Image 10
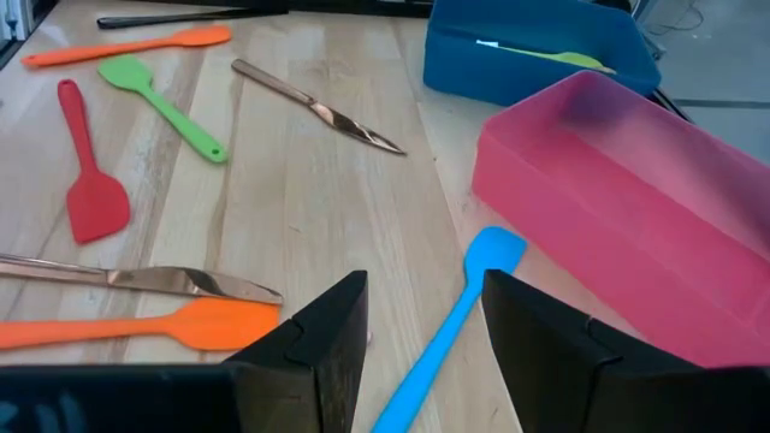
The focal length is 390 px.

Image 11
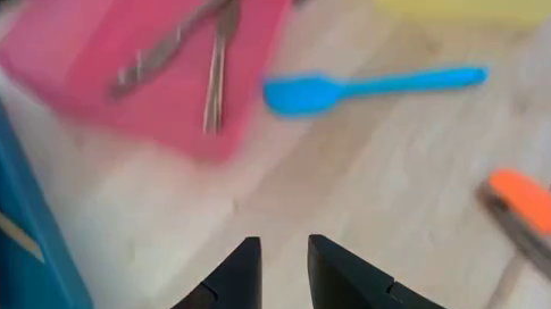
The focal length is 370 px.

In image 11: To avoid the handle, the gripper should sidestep left.
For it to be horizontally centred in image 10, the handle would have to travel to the right.
